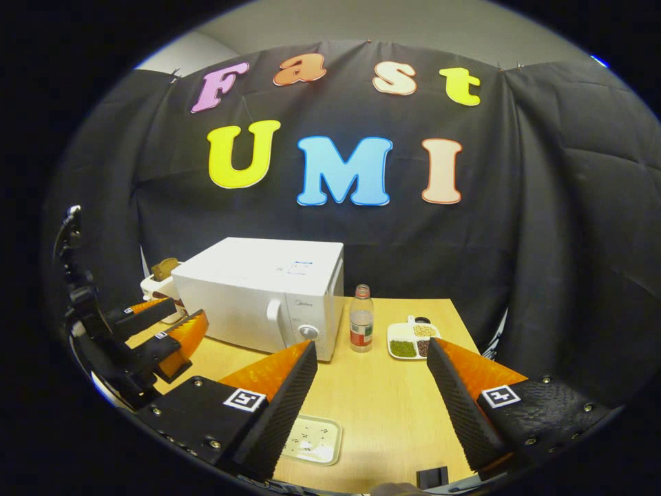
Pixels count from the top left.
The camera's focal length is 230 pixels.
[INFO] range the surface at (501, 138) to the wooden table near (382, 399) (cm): 113.9
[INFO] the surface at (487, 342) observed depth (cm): 90.6
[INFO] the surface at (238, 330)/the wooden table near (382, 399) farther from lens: surface at (238, 330)
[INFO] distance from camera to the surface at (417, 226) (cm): 80.2
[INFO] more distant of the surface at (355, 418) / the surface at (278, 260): surface at (278, 260)
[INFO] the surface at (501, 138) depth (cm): 62.0
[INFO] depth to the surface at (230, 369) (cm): 44.0
